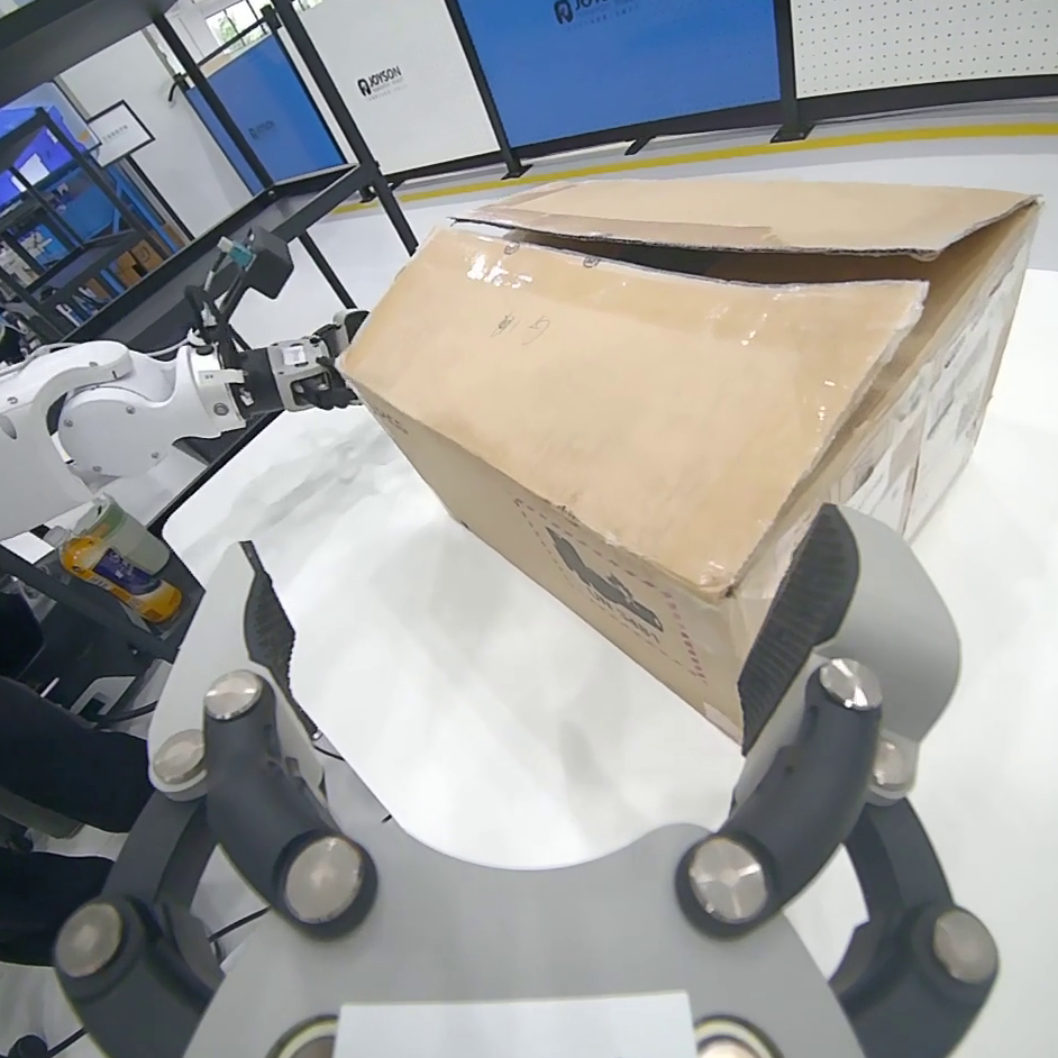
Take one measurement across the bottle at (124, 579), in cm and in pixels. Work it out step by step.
Actual size: about 18.2 cm
Endpoints: (65, 543), (176, 612)
Size in the image = sqrt((176 - 65)^2 + (612 - 543)^2) = 131 px
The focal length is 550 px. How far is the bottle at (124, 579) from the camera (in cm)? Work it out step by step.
Distance = focal length * actual size / size in the image = 550 * 18.2 / 131 = 76.4 cm
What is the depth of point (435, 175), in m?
3.281
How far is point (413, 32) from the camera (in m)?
2.571
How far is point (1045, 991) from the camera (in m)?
0.187
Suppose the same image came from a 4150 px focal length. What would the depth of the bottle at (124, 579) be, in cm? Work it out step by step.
Distance = focal length * actual size / size in the image = 4150 * 18.2 / 131 = 576.6 cm
